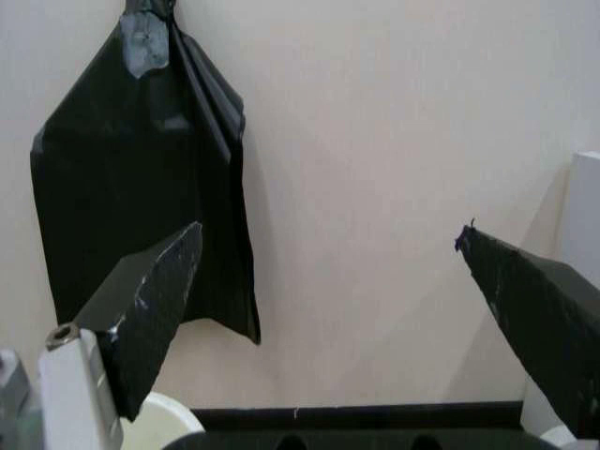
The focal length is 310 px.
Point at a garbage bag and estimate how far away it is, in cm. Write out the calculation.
Position in the image: (138, 158)
Opposite edges: (33, 183), (242, 167)
Span in the image = sqrt((242 - 33)**2 + (183 - 167)**2) = 210 px
Actual span ~ 27.3 cm
Depth = focal length * actual span / span in the image = 310 * 27.3 / 210 = 40.3 cm
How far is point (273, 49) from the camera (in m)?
0.450
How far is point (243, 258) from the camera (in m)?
0.428
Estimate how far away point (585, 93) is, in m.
0.454
